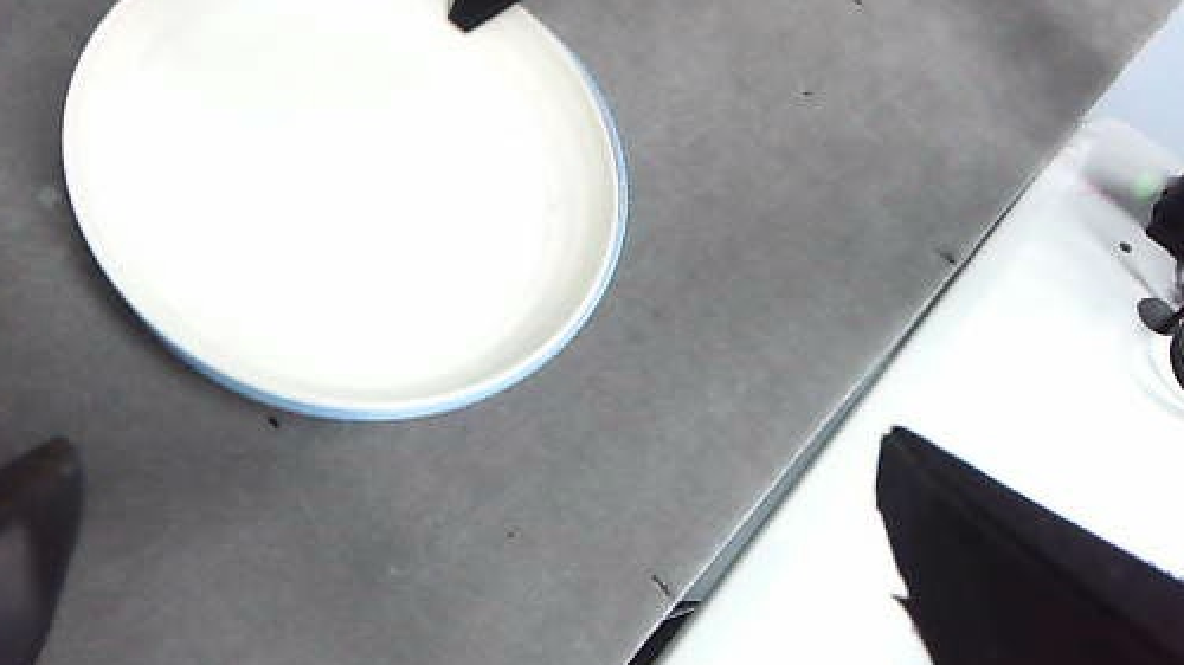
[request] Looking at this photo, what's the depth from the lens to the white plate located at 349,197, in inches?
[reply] 17.1
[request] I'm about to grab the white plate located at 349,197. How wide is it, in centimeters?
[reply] 22.1
